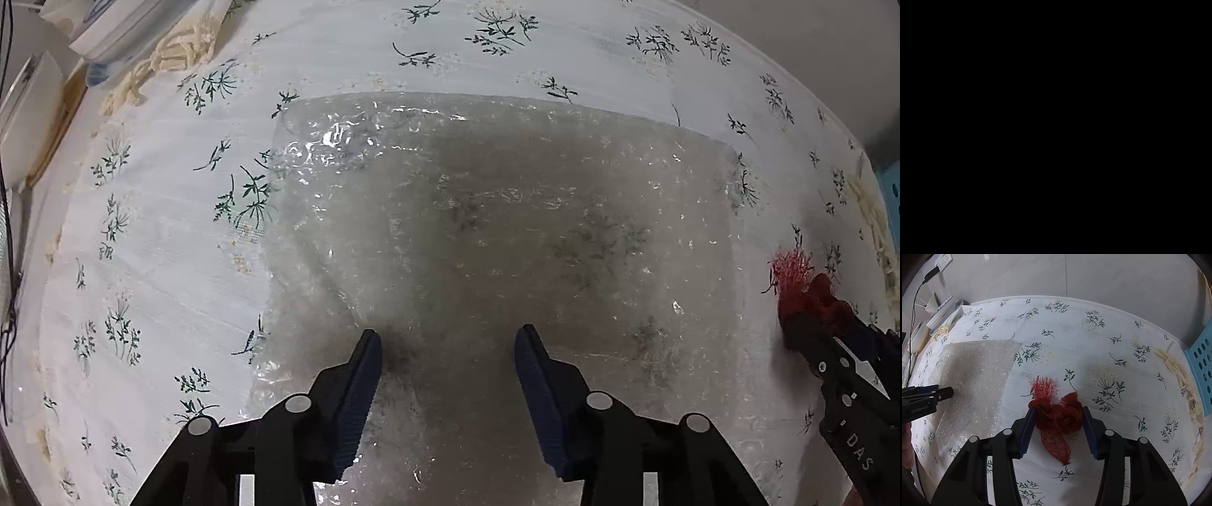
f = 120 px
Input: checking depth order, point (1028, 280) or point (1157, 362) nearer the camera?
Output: point (1157, 362)
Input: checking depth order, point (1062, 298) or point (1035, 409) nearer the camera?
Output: point (1035, 409)
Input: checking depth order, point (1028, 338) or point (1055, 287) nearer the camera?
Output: point (1028, 338)
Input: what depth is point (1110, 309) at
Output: I'd say 19.9 cm.
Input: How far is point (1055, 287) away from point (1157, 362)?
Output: My estimate is 25.2 cm.
